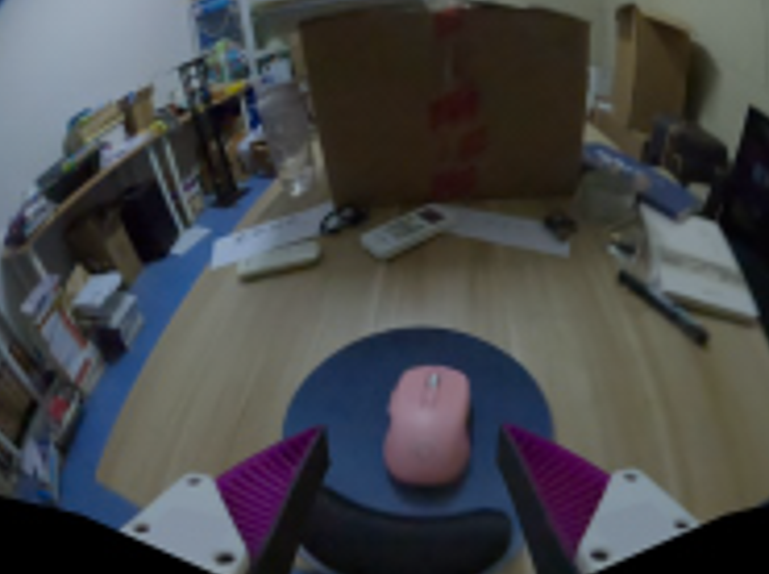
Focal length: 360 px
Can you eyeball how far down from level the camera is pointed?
Approx. 40°
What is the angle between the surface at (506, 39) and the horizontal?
Approx. 88°
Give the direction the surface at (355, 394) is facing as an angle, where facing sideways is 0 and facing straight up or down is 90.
Approx. 89°
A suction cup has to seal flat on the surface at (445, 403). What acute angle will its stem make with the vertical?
Approx. 18°
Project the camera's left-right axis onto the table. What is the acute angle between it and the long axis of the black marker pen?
Approx. 60°
